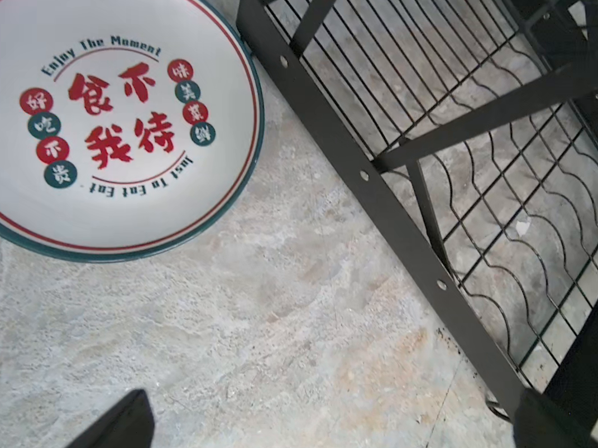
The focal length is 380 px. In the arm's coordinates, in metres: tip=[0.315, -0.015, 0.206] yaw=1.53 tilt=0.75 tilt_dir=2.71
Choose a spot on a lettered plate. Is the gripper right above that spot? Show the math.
Lettered plate: pixel (92, 95)
Going straight down, the gripper lands at: (239, 322)
Gap right in the picture ≈ -0.110 m
Gap up in the picture ≈ 0.149 m
Picture right, in the arm's axes = (cos(yaw), sin(yaw)) = (cos(1.53), sin(1.53)) = (0.041, 0.999)
Picture up, in the arm's axes = (-sin(yaw), cos(yaw)) = (-0.999, 0.041)
Move = gap right × picture right + gap up × picture up = -0.110 × (0.041, 0.999) + 0.149 × (-0.999, 0.041) = (-0.153, -0.104) m
Target = tip + move = (0.315, -0.015) + (-0.153, -0.104) = (0.162, -0.119) m
Length of the move = √((-0.153)² + (-0.104)²) = 0.185 m
Lined up (within 0.02 m)? 0.185 ≥ 0.02, so no
